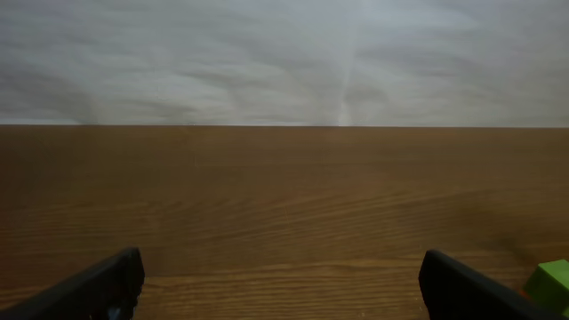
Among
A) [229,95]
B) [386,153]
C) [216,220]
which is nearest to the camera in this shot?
[216,220]

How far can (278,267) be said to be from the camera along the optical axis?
12.18 inches

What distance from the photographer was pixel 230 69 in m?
0.58

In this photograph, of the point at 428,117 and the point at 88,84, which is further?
the point at 428,117

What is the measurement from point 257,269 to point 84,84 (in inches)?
19.57

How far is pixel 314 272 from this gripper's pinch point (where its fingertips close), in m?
0.23

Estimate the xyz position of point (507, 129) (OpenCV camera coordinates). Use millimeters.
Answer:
(586, -80, 730)

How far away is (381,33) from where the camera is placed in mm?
586

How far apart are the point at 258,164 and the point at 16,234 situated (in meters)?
0.32

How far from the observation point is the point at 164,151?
507 millimetres

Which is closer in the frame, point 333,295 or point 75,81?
point 333,295

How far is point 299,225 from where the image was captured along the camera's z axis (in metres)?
0.37

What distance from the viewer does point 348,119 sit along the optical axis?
2.201 ft

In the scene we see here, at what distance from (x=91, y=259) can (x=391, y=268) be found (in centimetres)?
32.3

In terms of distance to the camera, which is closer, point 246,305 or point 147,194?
point 246,305

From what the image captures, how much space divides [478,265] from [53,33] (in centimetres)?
72.9

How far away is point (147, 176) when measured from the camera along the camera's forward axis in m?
0.44

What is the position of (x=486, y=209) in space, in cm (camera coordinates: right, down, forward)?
(31.0, 7.2, 42.5)

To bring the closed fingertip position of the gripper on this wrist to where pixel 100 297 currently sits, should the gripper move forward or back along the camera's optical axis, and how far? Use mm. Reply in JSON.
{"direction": "back", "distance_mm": 21}

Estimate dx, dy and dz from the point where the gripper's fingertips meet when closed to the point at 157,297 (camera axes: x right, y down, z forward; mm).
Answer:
(-113, 93, 172)

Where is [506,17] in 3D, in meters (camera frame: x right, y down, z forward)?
(0.486, -0.305, 0.608)

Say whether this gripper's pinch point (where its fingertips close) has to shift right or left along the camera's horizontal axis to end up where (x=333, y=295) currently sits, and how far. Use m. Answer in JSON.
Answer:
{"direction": "right", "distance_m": 0.055}

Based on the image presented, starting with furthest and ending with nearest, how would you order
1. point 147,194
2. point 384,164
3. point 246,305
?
point 384,164, point 147,194, point 246,305

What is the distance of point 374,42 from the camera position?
59.2 centimetres

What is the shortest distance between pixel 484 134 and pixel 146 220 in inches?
29.60

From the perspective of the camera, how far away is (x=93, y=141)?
52.2 centimetres

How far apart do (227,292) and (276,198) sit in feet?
0.52
